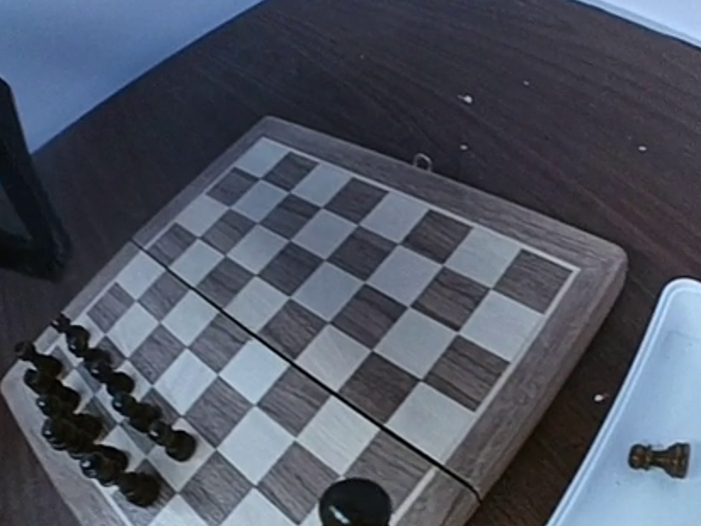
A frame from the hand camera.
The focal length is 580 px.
- How far is the board at <584, 297> from where the picture was taken?
A. 26.6 cm
B. 14.9 cm
- A
- i need the depth for the spot at pixel <235, 375>
A. 29.6 cm
B. 17.0 cm
C. 51.6 cm
- A
- the depth at the spot at pixel <640, 395>?
A. 13.0 cm
B. 24.8 cm
- B
- distance camera the spot at pixel <279, 111>
A. 26.6 cm
B. 14.7 cm
C. 48.2 cm
D. 8.1 cm
- C
- Checking: how far is the board at <584, 297> from the spot at pixel <230, 12>?
A. 59.6 cm
B. 16.8 cm
C. 31.6 cm
D. 8.9 cm
- A
- Please determine how far apart the spot at pixel <235, 375> and the spot at pixel <116, 131> are.
A. 17.8 cm
B. 36.9 cm
C. 8.5 cm
D. 4.1 cm
- B
- What is the direct line distance between the spot at pixel <472, 409> and the spot at pixel <136, 31>?
A. 15.0 cm
B. 29.8 cm
C. 118.6 cm
D. 59.5 cm
- D
- The spot at pixel <472, 409> further away than the spot at pixel <116, 131>?
A. No
B. Yes
- A
